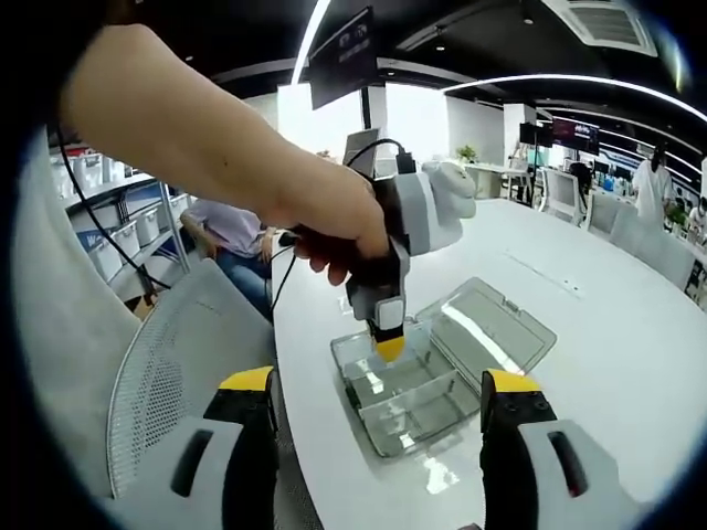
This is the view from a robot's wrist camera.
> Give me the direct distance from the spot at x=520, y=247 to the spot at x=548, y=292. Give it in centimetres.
Taking depth into account, the spot at x=520, y=247 and the spot at x=548, y=292 are 23.2 centimetres apart.
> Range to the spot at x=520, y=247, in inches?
The estimated depth of the spot at x=520, y=247 from the camera is 23.1 inches.
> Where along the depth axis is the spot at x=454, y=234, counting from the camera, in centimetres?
From the viewpoint of this photo, the spot at x=454, y=234 is 18.4 centimetres away.
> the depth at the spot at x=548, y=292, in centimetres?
The camera sees the spot at x=548, y=292 at a depth of 39.4 centimetres.
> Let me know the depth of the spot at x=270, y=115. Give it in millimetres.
In this image, the depth of the spot at x=270, y=115 is roughly 3015 millimetres.
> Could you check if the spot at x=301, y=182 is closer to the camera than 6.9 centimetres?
no
